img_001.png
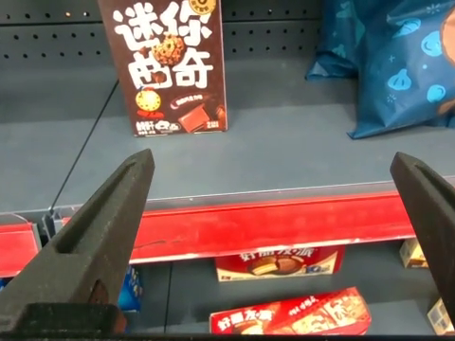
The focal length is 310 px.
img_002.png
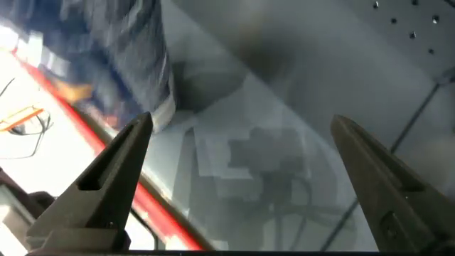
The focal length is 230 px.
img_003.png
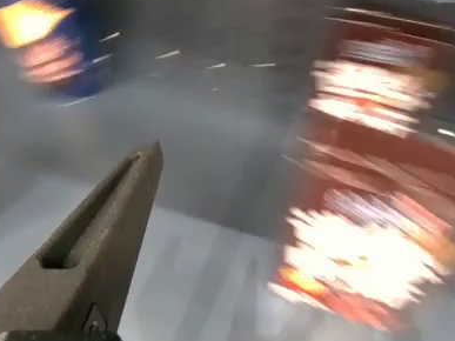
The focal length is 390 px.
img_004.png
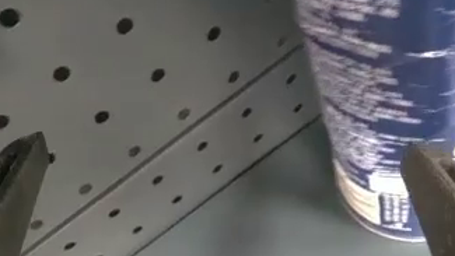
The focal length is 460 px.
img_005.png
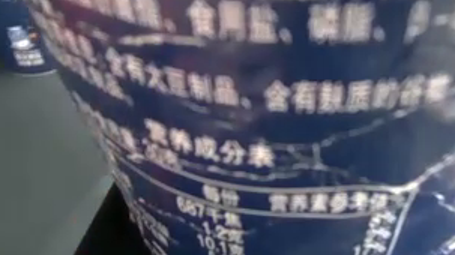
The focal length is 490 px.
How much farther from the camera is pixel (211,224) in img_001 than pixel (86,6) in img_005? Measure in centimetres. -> 20.0 cm
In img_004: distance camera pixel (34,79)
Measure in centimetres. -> 13.8 cm
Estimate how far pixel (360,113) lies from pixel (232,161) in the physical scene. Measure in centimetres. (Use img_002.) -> 15.1 cm
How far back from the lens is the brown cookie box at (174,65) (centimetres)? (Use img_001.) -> 28.4 cm
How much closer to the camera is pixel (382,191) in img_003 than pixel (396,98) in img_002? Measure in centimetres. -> 5.1 cm
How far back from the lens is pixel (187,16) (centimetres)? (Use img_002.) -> 25.0 cm
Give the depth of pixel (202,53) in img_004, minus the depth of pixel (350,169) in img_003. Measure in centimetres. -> -3.9 cm
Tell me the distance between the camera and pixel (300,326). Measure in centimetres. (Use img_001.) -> 46.2 cm
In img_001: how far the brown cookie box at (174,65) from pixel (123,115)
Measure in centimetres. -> 10.5 cm
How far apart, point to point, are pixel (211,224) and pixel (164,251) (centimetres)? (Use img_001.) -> 4.3 cm
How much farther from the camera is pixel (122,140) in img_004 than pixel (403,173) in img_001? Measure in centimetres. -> 6.7 cm
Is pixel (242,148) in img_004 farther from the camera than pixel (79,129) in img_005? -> nope
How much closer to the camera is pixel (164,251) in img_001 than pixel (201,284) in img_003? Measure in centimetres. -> 7.8 cm
